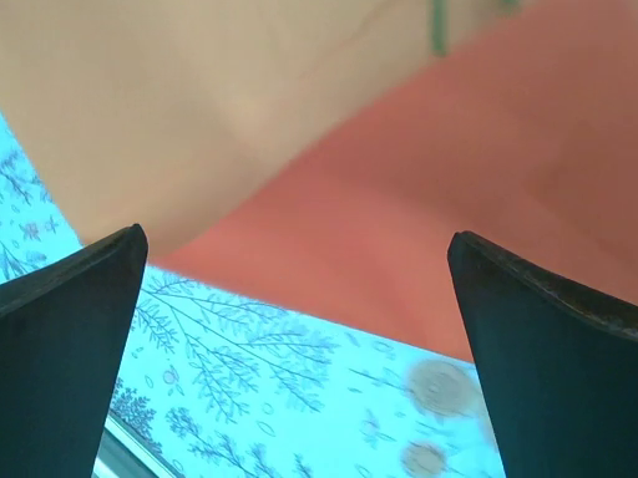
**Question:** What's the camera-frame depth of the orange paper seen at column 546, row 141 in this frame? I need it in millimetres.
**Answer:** 223 mm.

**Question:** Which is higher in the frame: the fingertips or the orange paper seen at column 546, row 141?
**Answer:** The orange paper seen at column 546, row 141.

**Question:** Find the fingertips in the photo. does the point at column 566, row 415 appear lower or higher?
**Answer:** Lower.

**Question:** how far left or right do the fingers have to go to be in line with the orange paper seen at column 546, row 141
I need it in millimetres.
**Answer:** 113 mm to the right.

